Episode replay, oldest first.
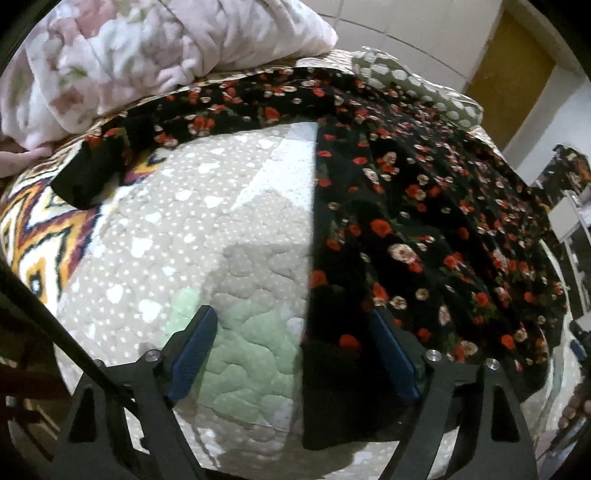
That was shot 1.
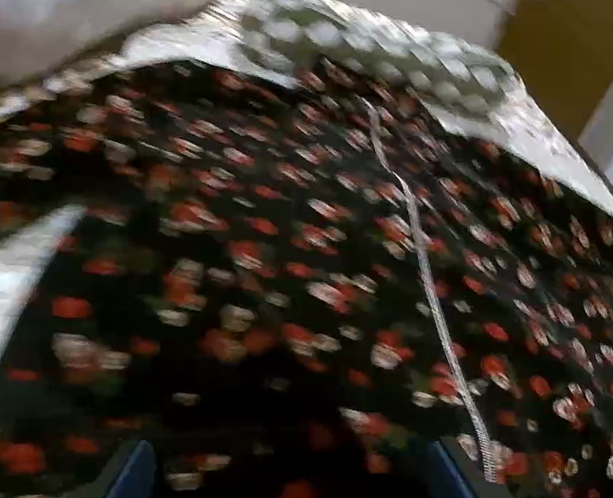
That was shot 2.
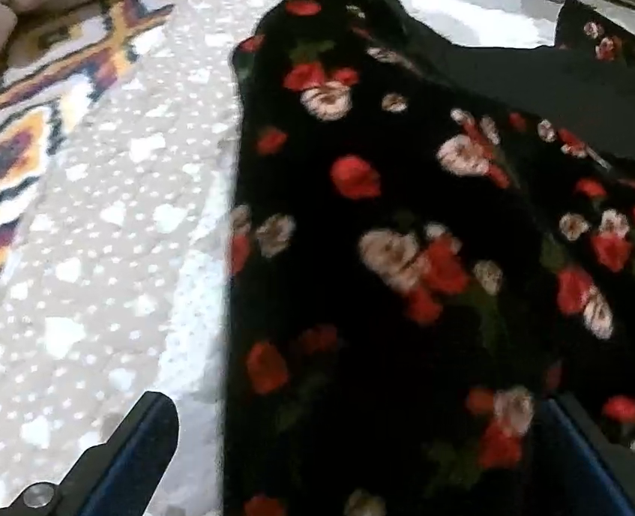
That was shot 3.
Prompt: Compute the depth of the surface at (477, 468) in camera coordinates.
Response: 9.0 centimeters.

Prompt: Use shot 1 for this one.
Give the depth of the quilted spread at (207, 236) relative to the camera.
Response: 14.2 centimeters.

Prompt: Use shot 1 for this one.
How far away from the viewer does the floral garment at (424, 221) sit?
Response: 19.1 centimeters.

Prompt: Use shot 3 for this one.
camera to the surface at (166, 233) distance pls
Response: 17.7 centimeters.

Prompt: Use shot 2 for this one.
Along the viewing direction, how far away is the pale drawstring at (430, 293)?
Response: 25.9 centimeters.

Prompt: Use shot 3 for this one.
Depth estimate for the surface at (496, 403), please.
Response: 9.5 centimeters.

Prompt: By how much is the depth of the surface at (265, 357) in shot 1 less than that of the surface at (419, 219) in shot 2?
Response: 21.0 centimeters.

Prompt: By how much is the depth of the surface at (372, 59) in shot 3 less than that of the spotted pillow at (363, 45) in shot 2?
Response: 37.4 centimeters.

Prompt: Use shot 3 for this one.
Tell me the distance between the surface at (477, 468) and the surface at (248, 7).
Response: 29.5 centimeters.

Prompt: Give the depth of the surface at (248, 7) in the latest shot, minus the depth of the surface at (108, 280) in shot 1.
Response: 17.0 centimeters.

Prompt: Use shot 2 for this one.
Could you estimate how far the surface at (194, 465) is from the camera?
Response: 14.4 centimeters.

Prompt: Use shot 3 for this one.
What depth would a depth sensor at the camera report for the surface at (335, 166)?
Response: 11.6 centimeters.

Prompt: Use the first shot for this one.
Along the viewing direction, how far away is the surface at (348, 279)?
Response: 12.7 centimeters.

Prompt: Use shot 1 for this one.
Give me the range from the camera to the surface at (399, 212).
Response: 19.6 centimeters.

